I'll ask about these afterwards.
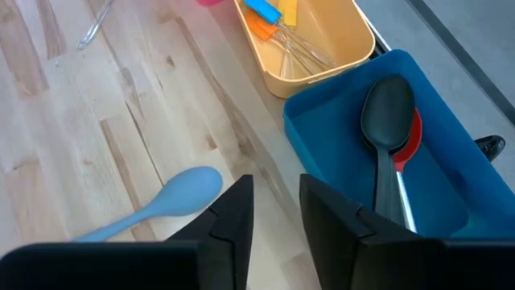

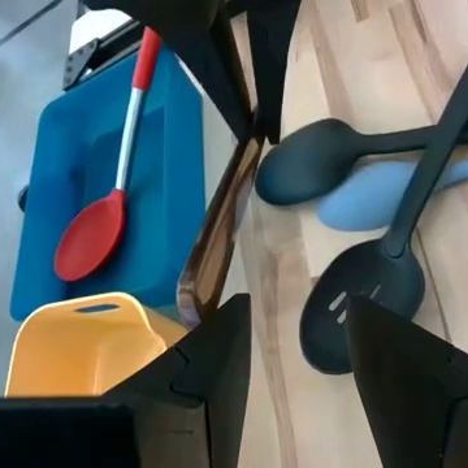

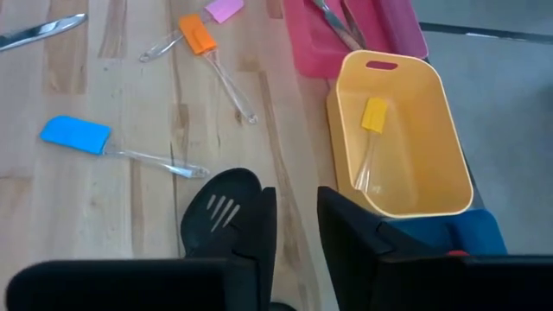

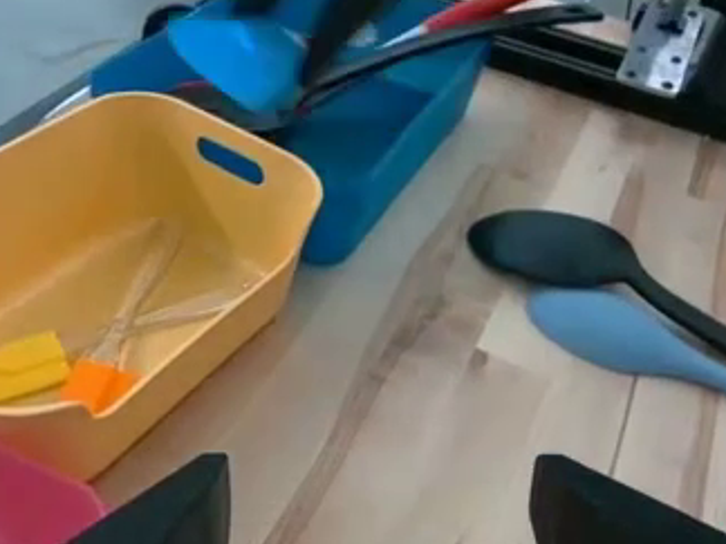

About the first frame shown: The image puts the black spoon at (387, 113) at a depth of 339 mm.
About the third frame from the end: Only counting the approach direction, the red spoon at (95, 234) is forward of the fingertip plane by 314 mm.
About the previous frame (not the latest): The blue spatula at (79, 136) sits 288 mm from the gripper's fingertips.
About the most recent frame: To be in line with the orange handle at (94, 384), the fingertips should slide 119 mm left.
